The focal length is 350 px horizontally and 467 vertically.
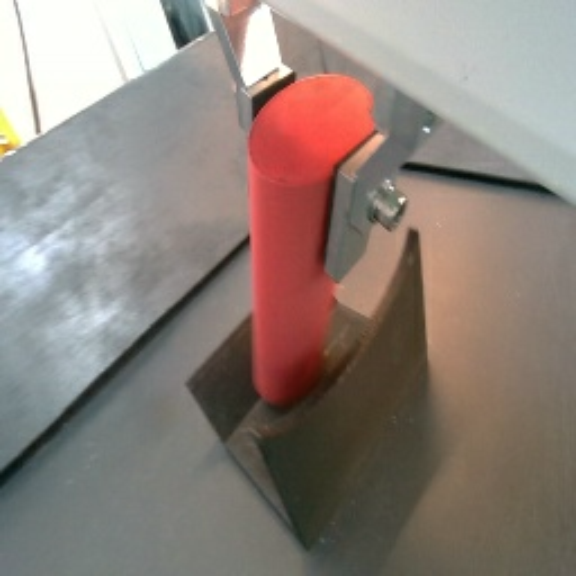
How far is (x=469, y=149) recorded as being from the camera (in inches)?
13.38

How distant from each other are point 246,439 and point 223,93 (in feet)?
1.10

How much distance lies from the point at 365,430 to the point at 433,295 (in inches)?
4.37

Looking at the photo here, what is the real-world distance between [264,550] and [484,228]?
0.25 metres

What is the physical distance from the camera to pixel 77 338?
324mm

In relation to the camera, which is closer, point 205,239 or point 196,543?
point 196,543

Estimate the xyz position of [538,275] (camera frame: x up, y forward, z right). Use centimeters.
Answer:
(0.8, 24.5, 18.1)

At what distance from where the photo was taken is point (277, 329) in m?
0.18

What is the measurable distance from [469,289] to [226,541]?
21.0 cm

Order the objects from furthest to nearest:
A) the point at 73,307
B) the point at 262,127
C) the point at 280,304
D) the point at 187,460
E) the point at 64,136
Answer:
the point at 64,136 → the point at 73,307 → the point at 187,460 → the point at 280,304 → the point at 262,127

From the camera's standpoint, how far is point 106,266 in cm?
34.7

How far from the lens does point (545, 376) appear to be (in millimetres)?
200

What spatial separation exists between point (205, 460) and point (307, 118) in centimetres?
18.2

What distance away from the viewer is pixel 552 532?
0.515 feet

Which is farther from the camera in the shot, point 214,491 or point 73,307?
point 73,307

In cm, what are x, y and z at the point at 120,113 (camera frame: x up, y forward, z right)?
(15.0, 39.5, -18.2)

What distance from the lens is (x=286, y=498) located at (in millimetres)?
163

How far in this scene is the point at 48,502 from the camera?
26.0cm

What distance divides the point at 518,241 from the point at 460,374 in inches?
4.39

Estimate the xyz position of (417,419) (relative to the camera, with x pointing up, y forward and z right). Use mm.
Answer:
(-58, 209, 81)

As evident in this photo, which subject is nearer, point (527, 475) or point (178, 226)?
point (527, 475)

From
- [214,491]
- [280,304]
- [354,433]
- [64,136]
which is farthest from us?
[64,136]

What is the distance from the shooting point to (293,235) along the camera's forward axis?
5.63 inches
